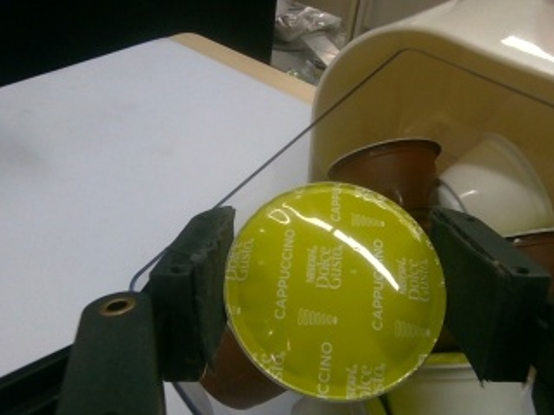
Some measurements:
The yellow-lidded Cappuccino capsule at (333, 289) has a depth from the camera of 0.086 m.
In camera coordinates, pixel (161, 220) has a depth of 0.325 m.
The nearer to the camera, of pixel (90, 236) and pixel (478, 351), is pixel (478, 351).
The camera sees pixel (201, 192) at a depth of 0.351 m.
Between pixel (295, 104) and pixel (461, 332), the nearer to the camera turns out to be pixel (461, 332).
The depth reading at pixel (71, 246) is 0.301 m.
